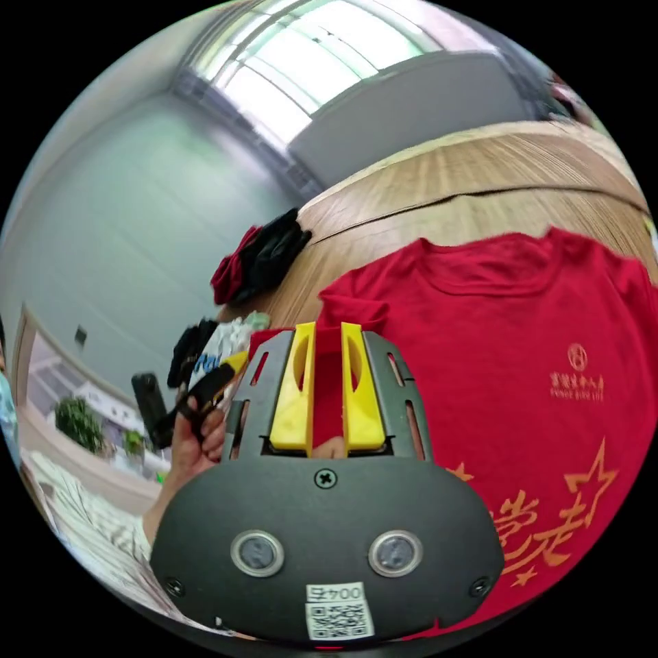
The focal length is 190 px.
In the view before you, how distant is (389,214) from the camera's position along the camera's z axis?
1.325 feet

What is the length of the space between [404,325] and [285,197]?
7.635 ft

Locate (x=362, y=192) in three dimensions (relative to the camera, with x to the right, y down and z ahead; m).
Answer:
(0.122, -0.543, 0.617)

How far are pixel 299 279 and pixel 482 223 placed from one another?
43.6cm

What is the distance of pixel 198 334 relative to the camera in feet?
2.048

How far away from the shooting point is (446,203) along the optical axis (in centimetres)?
30.0

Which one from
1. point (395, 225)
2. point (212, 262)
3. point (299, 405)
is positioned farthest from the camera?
point (212, 262)

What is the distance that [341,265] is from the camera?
40.7 cm

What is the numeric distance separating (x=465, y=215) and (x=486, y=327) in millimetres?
237

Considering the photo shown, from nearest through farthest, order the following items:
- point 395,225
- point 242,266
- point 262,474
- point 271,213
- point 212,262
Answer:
point 262,474
point 395,225
point 242,266
point 212,262
point 271,213

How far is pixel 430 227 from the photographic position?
295 mm

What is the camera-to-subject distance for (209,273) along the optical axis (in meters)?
1.305

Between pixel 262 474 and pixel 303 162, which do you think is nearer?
pixel 262 474

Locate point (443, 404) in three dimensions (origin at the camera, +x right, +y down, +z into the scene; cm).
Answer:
(10.5, 6.6, 15.3)

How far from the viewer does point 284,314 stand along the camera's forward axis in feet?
1.490

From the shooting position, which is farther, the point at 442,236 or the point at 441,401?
the point at 442,236

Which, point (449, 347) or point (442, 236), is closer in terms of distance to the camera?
point (449, 347)

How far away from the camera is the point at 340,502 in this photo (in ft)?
0.125

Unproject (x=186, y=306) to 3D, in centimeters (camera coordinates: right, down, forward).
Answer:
(-107.8, -20.2, 118.3)

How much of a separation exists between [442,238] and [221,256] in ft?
5.397

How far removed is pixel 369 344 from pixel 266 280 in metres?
0.544

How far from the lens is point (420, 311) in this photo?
0.224 metres

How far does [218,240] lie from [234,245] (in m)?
0.143
